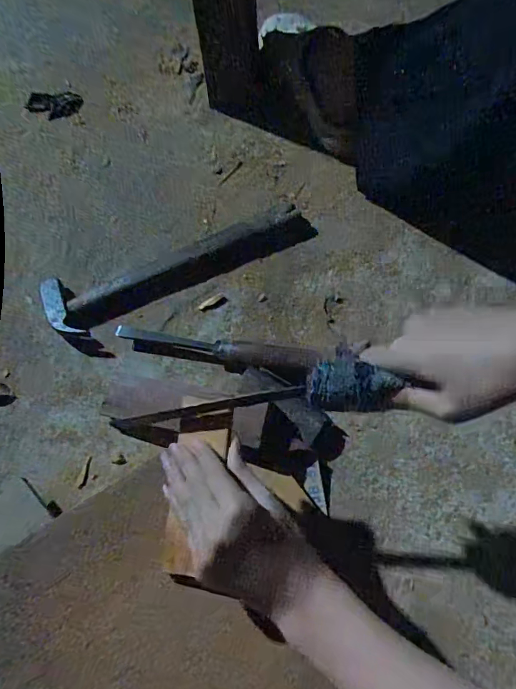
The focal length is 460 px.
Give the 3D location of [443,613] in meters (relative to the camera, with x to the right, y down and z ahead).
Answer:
(0.170, 0.247, 0.418)

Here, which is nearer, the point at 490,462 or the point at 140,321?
the point at 490,462

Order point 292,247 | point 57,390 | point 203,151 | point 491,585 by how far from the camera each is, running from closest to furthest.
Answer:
point 491,585 < point 57,390 < point 292,247 < point 203,151

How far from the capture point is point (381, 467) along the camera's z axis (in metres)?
0.474

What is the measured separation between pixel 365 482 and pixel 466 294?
0.836ft

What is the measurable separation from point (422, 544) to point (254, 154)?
0.532m

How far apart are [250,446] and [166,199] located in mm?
359

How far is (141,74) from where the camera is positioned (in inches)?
28.24

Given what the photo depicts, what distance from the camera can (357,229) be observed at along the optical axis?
0.591 metres

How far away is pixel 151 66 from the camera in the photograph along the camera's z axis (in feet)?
2.370

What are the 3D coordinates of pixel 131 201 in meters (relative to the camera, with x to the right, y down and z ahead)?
(-0.174, -0.197, 0.632)

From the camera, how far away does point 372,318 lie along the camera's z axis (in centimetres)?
54.2

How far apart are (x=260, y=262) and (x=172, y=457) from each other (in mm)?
298

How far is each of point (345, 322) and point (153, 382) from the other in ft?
0.770

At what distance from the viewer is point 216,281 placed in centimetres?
57.3

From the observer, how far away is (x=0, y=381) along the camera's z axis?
21.03 inches

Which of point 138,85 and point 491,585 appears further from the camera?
point 138,85

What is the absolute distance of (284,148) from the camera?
0.648m

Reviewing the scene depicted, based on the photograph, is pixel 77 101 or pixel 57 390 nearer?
pixel 57 390

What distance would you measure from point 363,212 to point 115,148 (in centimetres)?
36.8

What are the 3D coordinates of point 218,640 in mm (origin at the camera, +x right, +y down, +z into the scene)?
(-29, 221, 340)

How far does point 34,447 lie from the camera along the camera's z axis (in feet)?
1.662

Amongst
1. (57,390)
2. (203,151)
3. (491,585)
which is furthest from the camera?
(203,151)
